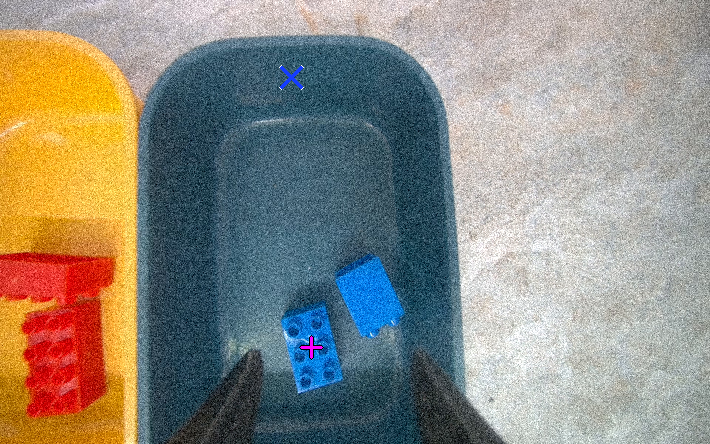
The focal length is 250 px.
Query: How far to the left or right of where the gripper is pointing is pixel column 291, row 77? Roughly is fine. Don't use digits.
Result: Left three centimetres.
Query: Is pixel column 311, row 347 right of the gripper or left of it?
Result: Left.
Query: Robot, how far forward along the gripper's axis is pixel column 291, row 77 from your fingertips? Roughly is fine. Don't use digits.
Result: Eleven centimetres.
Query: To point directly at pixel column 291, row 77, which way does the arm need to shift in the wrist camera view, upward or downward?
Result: Up.
